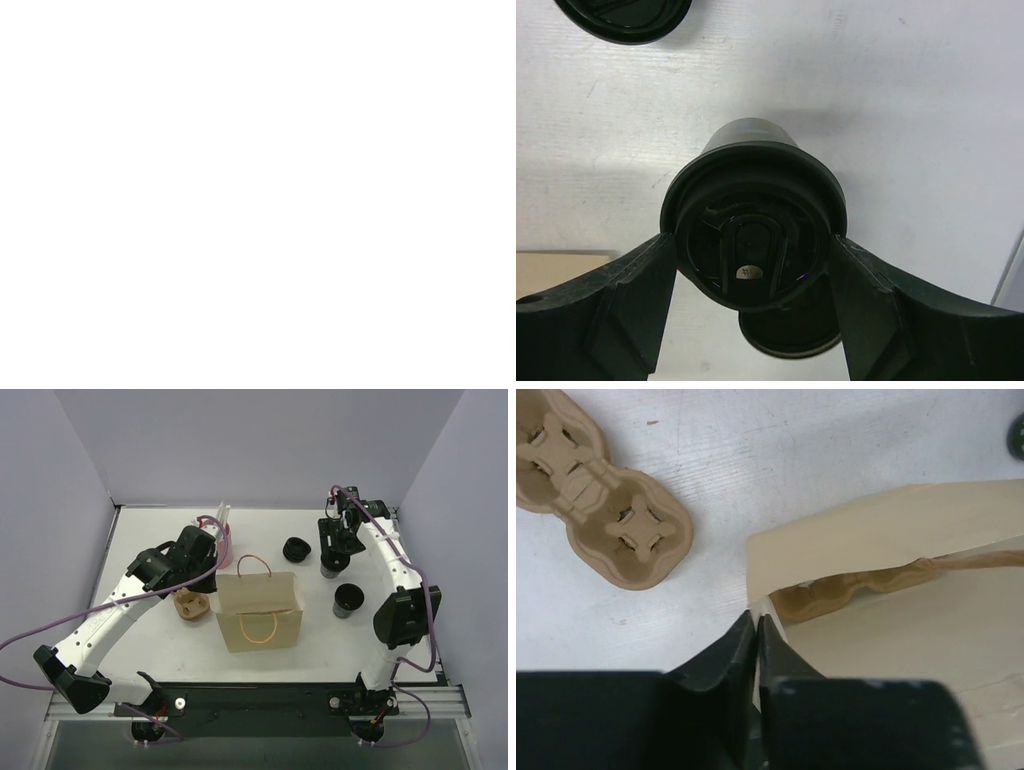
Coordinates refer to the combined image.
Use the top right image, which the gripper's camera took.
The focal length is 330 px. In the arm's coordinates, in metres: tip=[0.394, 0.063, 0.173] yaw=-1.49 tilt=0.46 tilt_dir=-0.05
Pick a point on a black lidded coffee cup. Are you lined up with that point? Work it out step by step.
Black lidded coffee cup: at (753, 221)
Where the gripper would land: (746, 219)
Gap right in the picture ~ 0.003 m
Gap up in the picture ~ 0.002 m
Picture right, in the arm's axes = (cos(yaw), sin(yaw)) = (cos(-1.49), sin(-1.49)) = (0.081, -0.997)
Picture up, in the arm's axes = (-sin(yaw), cos(yaw)) = (0.997, 0.081)
Move = gap right * picture right + gap up * picture up = 0.003 * (0.081, -0.997) + 0.002 * (0.997, 0.081) = (0.002, -0.003) m
Goal = tip + move = (0.394, 0.063) + (0.002, -0.003) = (0.396, 0.060) m
Length of the move = sqrt(0.002**2 + (-0.003)**2) = 0.004 m
Lined up (within 0.02 m)? 0.004 < 0.02, so yes
